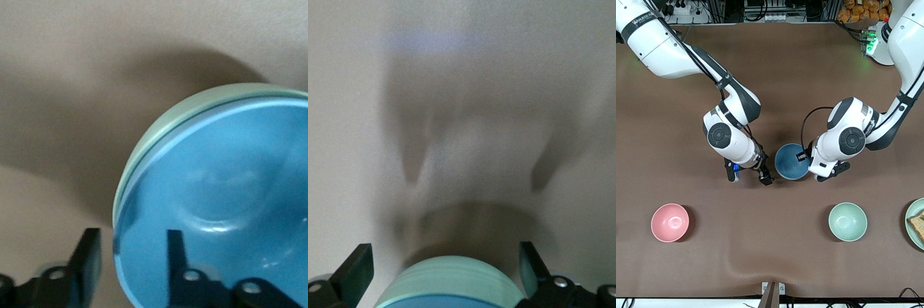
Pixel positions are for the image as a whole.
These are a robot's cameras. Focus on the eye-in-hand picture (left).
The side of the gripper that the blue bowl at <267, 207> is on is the right.
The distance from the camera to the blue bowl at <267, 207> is 204 millimetres.
